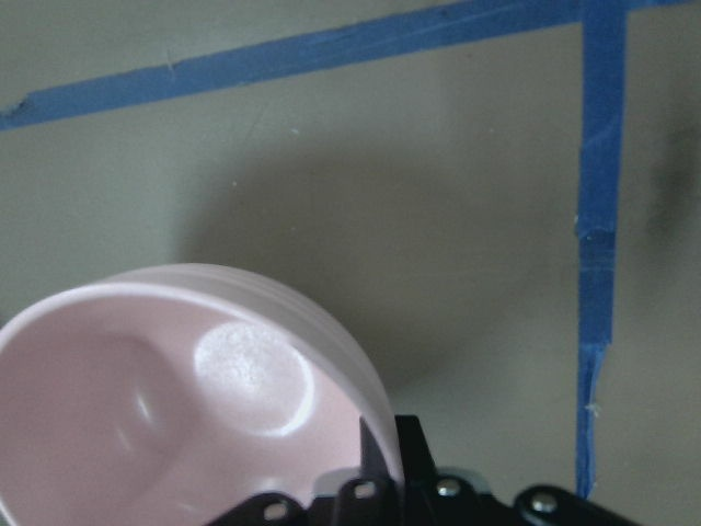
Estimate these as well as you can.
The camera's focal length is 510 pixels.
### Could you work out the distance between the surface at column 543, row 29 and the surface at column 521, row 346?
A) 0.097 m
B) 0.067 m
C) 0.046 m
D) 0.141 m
A) 0.097 m

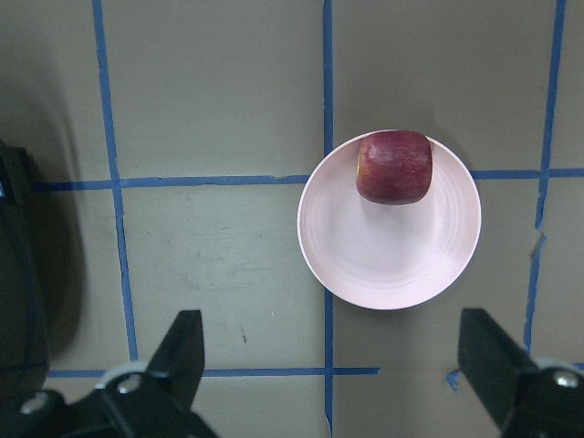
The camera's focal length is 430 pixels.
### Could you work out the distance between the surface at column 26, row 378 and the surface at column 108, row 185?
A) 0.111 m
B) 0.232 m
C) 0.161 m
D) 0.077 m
B) 0.232 m

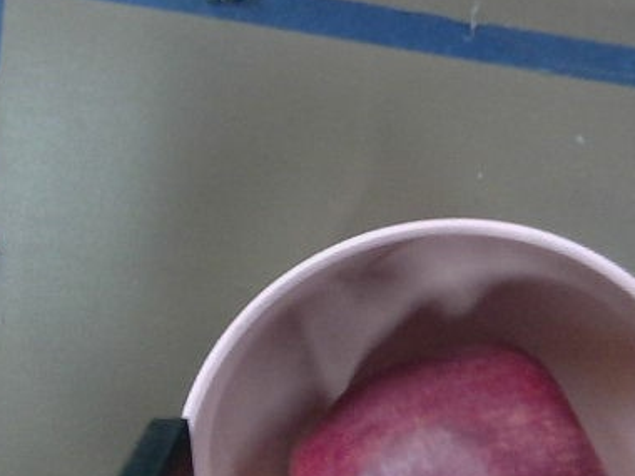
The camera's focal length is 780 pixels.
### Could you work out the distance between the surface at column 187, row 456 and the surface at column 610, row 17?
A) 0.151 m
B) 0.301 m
A) 0.151 m

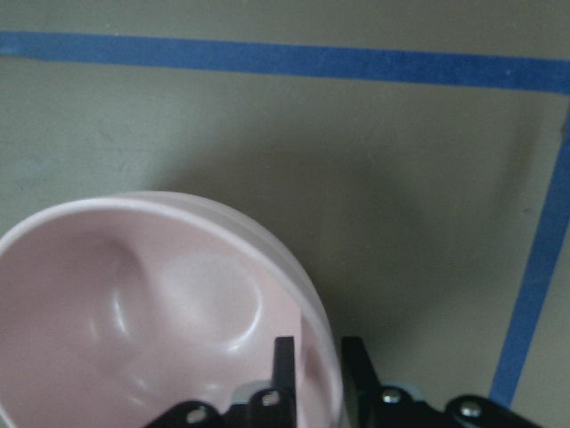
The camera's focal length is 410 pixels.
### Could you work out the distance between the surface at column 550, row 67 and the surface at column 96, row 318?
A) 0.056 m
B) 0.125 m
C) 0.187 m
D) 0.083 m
C) 0.187 m

